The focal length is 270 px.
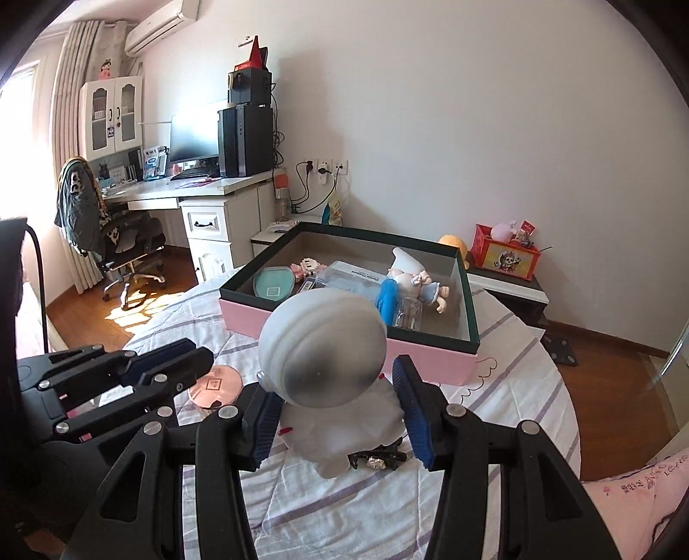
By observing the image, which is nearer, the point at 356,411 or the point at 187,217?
the point at 356,411

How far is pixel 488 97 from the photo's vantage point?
88.9cm

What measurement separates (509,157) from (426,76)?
58.5 centimetres

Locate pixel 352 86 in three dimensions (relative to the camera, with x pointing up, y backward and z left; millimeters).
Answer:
(1079, -1061, -69)

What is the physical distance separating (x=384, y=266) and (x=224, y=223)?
0.891 metres

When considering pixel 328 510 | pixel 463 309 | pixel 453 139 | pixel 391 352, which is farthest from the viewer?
pixel 453 139

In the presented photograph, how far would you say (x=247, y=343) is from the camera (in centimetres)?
28.9

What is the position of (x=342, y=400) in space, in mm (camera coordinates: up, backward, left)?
(-37, -89, -1)

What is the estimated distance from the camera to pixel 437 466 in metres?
0.061

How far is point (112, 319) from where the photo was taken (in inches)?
51.42

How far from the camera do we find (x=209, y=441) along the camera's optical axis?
6.0 centimetres

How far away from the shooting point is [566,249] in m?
1.127

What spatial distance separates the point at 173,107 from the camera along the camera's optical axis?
1330 millimetres

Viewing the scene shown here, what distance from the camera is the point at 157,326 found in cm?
29.5

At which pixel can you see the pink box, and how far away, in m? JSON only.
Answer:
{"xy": [431, 360], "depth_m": 0.240}

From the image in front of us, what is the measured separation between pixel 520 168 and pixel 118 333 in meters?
2.487

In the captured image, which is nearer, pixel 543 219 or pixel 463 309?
pixel 463 309

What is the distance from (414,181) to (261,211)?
811mm
